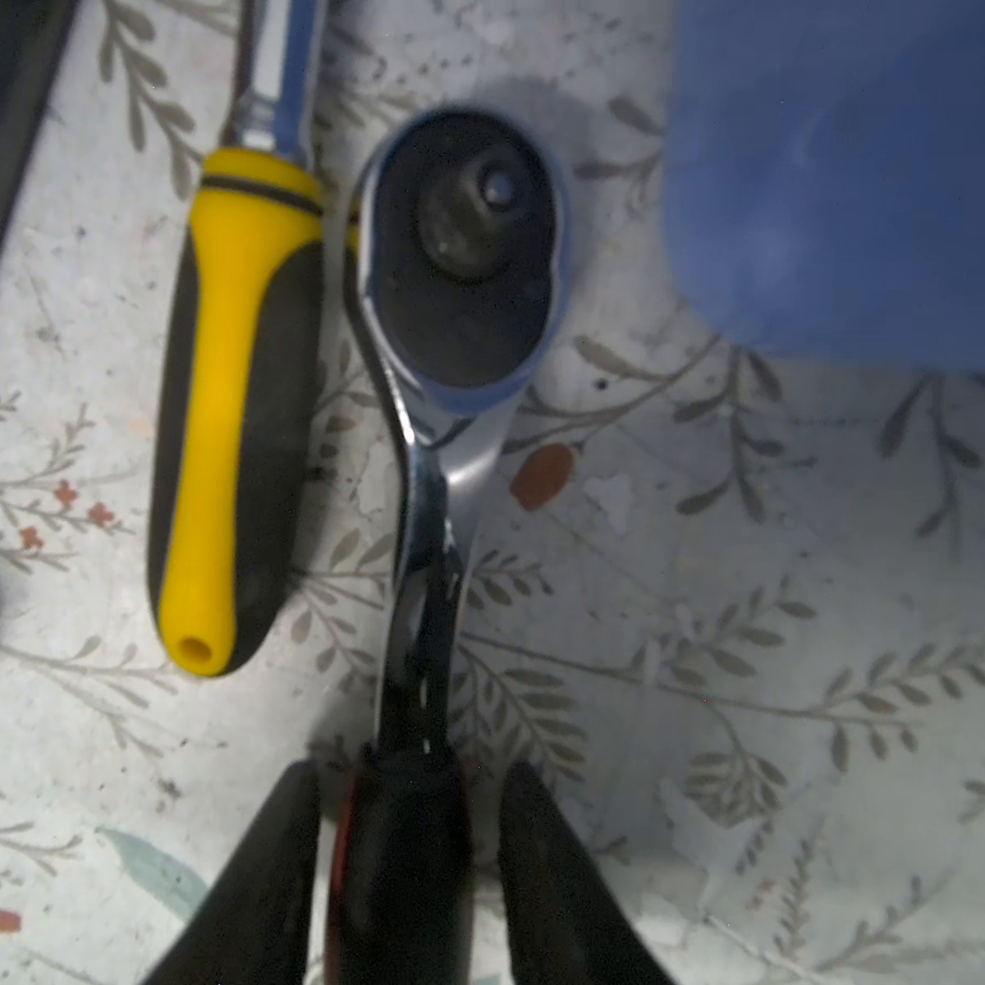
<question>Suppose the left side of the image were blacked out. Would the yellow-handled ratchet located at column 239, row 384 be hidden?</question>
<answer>yes</answer>
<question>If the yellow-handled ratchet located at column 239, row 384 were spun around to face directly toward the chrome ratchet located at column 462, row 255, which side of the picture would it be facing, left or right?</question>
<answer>right</answer>
